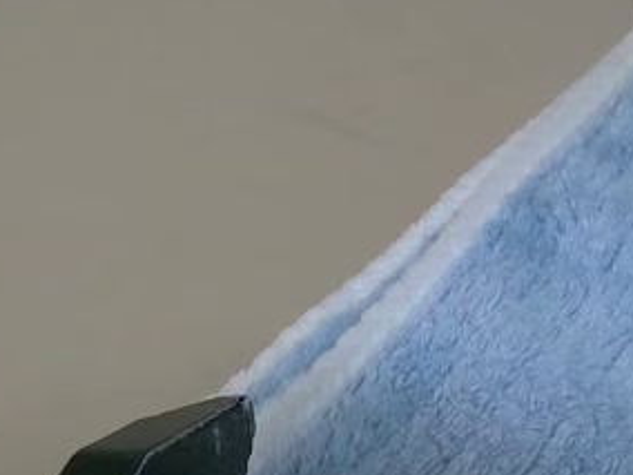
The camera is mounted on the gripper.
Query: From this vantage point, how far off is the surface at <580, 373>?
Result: 12.8 centimeters
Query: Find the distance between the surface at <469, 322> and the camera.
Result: 13.9 centimeters
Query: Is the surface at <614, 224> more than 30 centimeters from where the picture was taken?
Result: No
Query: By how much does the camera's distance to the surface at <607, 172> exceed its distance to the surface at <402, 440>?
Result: 4.5 centimeters
